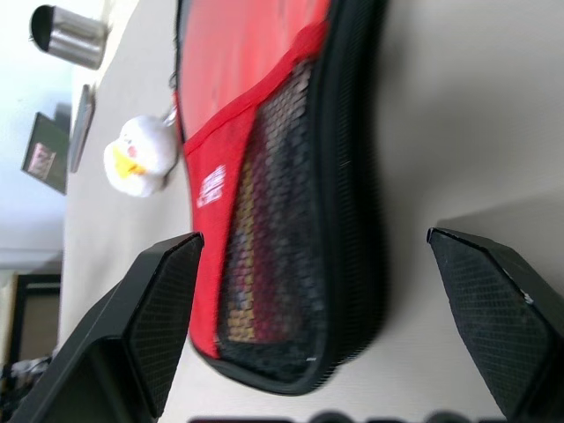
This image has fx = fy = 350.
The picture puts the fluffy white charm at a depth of 10.1 inches.
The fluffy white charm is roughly 1.8 inches across.
